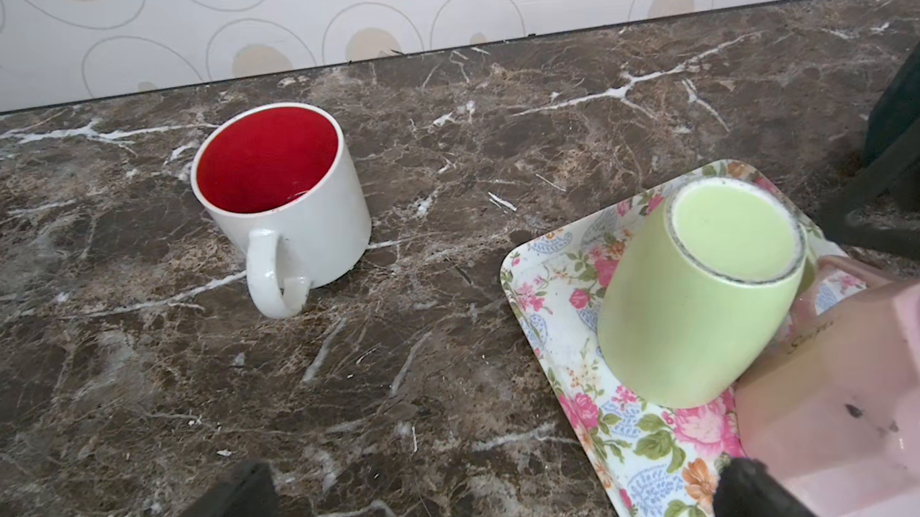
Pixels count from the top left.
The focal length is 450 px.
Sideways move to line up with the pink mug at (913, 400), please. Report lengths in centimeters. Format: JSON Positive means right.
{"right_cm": 14.4}
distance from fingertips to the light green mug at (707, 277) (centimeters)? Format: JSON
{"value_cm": 12.6}
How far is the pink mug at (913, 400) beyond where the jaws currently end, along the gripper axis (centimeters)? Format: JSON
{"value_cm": 5.1}
